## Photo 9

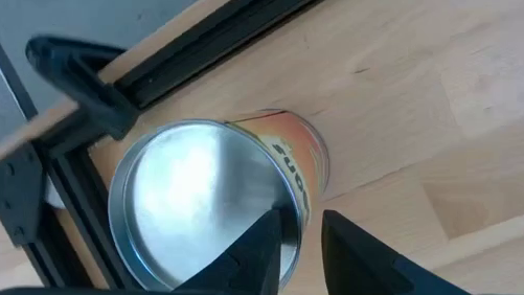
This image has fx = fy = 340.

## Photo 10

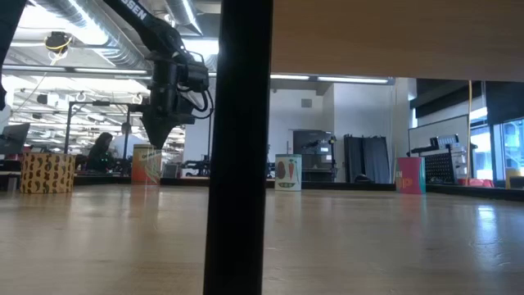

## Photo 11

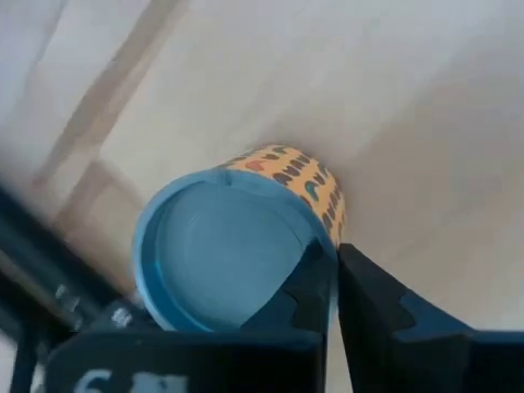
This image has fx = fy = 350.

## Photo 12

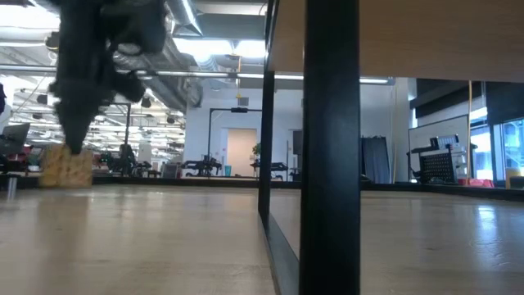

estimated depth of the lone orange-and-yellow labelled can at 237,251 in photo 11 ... 4.8 in
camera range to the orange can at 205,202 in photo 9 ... 4.6 in
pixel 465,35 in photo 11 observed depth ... 4.9 in
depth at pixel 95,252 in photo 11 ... 8.6 in
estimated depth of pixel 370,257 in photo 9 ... 2.8 in
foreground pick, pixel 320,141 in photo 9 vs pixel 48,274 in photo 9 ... pixel 320,141 in photo 9
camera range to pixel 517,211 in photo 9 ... 6.5 in
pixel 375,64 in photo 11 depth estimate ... 5.4 in
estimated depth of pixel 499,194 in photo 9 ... 6.6 in
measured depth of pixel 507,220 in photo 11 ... 5.4 in
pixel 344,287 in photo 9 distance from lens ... 3.1 in
